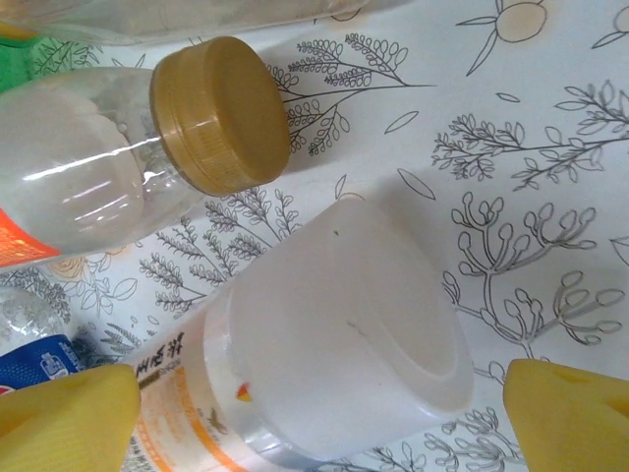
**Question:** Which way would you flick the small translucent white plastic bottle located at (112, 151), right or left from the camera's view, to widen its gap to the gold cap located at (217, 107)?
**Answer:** left

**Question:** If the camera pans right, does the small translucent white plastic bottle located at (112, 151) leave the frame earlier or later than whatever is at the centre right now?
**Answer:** earlier

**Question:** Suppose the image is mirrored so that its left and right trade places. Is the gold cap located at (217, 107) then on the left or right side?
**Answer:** right

